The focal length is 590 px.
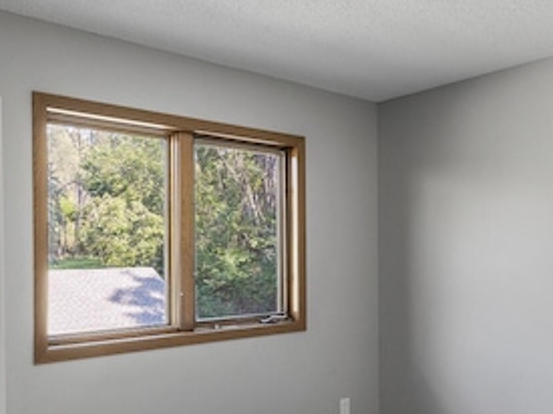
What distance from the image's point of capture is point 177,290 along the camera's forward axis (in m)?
3.11

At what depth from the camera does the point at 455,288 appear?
3.34m

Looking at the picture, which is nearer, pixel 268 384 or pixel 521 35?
pixel 521 35

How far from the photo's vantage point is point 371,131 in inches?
155

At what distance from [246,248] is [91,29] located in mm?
1342

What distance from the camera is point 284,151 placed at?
11.8 feet

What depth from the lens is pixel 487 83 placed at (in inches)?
129

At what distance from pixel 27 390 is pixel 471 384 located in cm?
226

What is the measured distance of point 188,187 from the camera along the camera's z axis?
124 inches

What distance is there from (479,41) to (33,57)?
199 cm

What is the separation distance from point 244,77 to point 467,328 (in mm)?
1900

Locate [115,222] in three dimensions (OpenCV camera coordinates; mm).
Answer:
(-755, 86, 2983)

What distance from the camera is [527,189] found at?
3.00m

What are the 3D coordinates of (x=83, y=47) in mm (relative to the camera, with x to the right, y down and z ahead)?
(-837, -698, 2861)

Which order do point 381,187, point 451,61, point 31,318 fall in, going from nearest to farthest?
point 31,318
point 451,61
point 381,187

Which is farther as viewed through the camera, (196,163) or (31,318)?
(196,163)

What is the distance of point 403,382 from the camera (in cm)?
362

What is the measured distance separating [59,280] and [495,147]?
2.32 metres

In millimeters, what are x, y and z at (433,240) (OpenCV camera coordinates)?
(970, 206, 3504)

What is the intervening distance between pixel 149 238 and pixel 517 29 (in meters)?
2.03

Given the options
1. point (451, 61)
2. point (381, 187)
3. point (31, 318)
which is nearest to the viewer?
point (31, 318)

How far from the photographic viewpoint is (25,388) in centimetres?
257

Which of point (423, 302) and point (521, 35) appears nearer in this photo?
point (521, 35)
